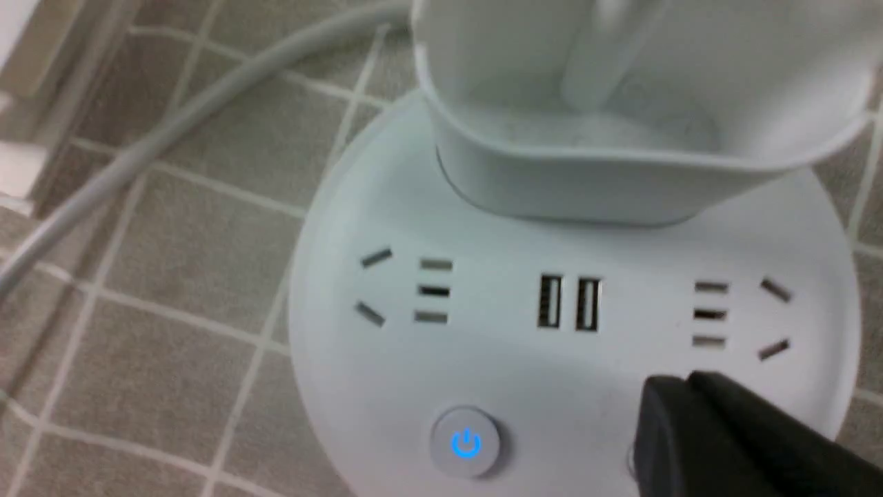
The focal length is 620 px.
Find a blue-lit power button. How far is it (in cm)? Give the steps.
Pixel: (464, 444)
Edges: (430, 442), (499, 442)
Apparent size = 499 − 430 = 69 px
Physical size ≈ 1.5 cm
Distance = focal length × physical size ÷ apparent size = 620 × 1.5 ÷ 69 = 13.5 cm
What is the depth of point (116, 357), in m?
0.18
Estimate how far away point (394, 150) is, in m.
0.15
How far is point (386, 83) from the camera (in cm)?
18.3
